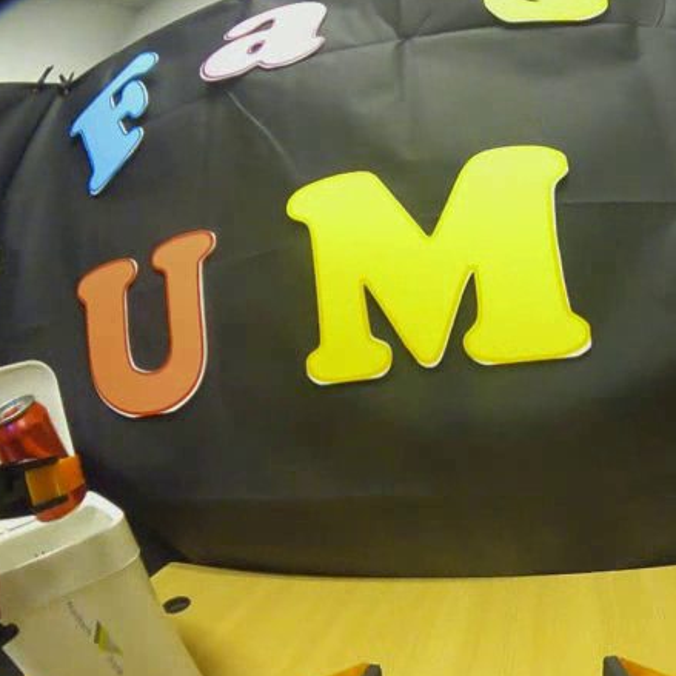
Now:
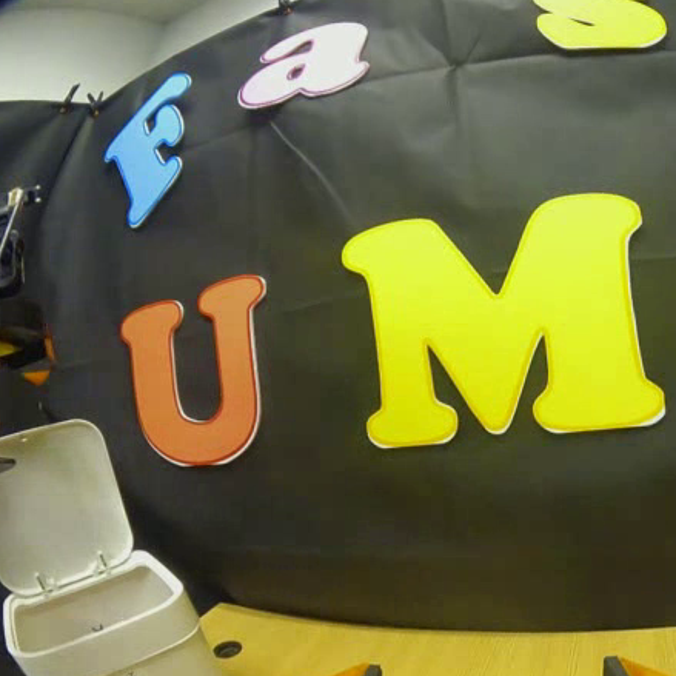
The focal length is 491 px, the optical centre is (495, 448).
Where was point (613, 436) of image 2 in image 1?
[542, 368]
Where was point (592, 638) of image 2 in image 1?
[532, 582]
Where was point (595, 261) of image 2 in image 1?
[523, 204]
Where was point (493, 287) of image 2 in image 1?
[426, 230]
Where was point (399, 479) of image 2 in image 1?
[338, 418]
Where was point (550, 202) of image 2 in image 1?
[482, 153]
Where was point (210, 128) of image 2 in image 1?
[171, 100]
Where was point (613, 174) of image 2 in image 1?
[545, 130]
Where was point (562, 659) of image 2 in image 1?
[502, 602]
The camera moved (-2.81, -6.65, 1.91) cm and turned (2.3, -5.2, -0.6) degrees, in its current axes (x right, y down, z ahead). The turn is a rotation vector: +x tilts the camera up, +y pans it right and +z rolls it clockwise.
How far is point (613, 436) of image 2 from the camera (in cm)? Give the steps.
In image 1: (542, 368)
Lens distortion: too large to triangulate
Depth by eye ~ 55.5 cm
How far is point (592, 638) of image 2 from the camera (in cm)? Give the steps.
In image 1: (532, 582)
Lens distortion: too large to triangulate
Depth by eye ~ 67.2 cm
